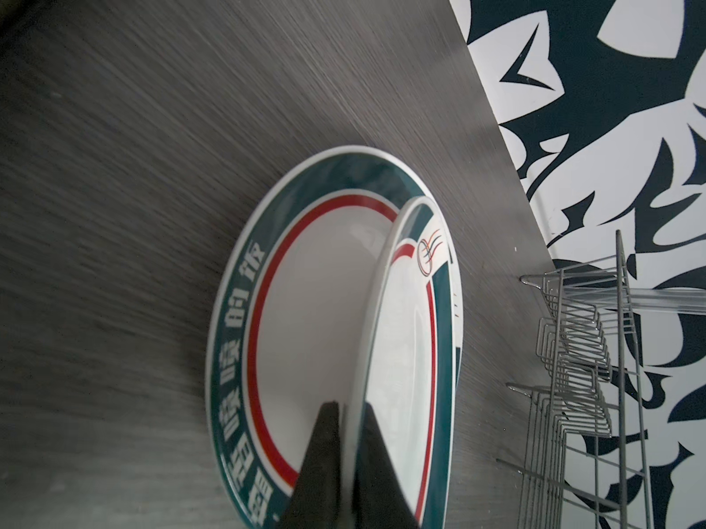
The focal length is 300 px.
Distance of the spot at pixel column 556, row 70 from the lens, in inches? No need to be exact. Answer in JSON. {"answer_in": 14}
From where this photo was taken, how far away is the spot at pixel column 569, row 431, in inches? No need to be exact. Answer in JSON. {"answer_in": 26}
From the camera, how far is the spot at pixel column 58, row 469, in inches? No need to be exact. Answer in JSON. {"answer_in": 4}
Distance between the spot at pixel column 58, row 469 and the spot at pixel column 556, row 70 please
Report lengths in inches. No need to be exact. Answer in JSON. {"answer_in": 20}
